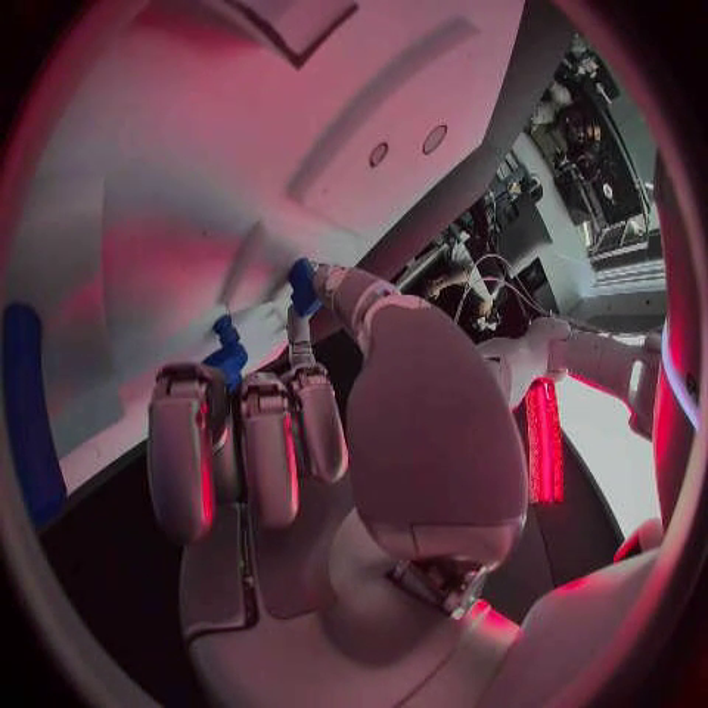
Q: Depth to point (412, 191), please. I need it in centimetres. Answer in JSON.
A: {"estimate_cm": 15.2}
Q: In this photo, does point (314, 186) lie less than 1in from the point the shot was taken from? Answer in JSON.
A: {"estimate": false}
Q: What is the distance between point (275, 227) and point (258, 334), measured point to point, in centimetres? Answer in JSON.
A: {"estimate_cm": 12.3}
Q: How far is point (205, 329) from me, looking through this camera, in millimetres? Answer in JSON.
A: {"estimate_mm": 114}
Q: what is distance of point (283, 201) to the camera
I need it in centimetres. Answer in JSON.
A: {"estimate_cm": 8.0}
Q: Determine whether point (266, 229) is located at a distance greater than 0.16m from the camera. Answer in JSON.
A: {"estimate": false}
